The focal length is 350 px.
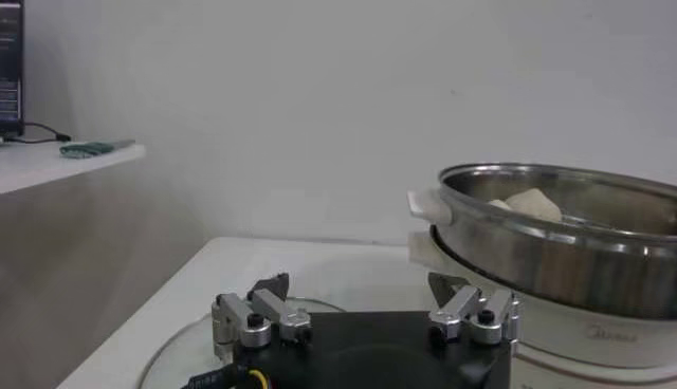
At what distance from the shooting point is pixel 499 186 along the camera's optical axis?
51.2 centimetres

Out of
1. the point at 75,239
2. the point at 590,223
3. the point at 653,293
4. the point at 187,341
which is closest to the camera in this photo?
the point at 653,293

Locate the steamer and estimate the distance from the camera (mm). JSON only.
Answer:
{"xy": [550, 248], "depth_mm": 290}

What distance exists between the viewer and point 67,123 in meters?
0.736

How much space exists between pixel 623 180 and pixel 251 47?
2.131ft

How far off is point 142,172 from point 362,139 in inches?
19.14

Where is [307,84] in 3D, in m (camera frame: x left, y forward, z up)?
(0.068, 0.680, 0.223)

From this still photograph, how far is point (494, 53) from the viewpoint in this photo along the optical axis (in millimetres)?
641

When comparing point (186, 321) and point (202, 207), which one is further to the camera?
point (202, 207)

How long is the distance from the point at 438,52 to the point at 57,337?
3.765 feet

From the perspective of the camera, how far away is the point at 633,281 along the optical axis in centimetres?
27.1

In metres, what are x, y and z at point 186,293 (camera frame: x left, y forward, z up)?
(0.252, 0.561, -0.155)

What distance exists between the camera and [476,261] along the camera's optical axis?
1.135 ft

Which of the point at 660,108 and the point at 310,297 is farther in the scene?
the point at 660,108

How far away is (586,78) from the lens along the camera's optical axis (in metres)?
0.644

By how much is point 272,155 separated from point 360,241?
0.264 meters

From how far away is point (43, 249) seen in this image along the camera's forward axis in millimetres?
824

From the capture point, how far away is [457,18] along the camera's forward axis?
62.7 centimetres
